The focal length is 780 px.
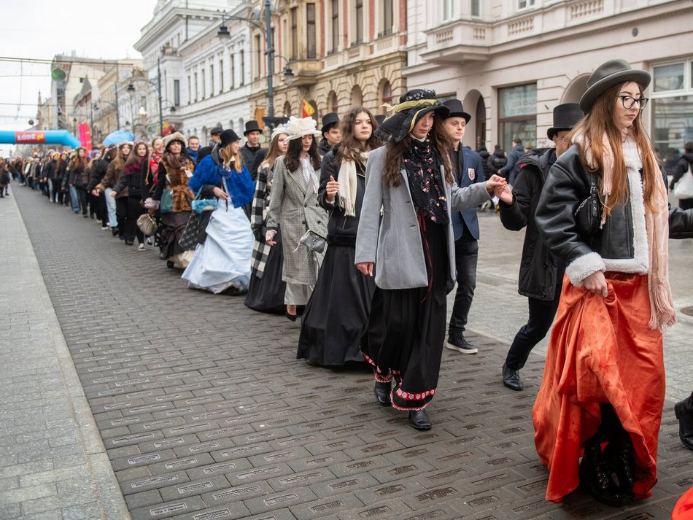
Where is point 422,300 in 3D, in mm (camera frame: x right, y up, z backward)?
(436, -234, -4473)

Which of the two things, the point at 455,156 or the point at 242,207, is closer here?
the point at 455,156

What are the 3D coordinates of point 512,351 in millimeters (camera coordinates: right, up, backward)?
(1093, -605, -5148)

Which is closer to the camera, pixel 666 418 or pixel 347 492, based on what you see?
pixel 347 492

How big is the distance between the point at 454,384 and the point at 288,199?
267 centimetres

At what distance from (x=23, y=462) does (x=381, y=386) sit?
6.83 feet

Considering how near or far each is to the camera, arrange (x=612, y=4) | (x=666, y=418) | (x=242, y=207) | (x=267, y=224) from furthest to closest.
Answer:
1. (x=612, y=4)
2. (x=242, y=207)
3. (x=267, y=224)
4. (x=666, y=418)

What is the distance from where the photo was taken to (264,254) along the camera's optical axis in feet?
26.5

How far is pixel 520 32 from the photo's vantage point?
2241 cm

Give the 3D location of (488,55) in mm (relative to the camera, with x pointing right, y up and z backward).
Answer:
(4318, 6238, -23797)

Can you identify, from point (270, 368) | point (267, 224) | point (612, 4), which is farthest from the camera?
point (612, 4)

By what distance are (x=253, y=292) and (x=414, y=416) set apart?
4.00 metres

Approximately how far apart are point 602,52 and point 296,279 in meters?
15.0

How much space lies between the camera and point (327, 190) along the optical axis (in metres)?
5.46

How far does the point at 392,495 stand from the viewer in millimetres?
3555

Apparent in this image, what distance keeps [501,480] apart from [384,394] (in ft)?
4.21

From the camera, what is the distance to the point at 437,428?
445 centimetres

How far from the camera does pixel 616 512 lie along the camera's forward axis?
3.39 m

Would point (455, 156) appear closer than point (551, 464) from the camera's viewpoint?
No

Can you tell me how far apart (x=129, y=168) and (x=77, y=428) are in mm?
10195

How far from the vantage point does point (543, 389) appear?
3.68 metres

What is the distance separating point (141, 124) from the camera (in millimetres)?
66312

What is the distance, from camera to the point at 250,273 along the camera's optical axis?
8.95m
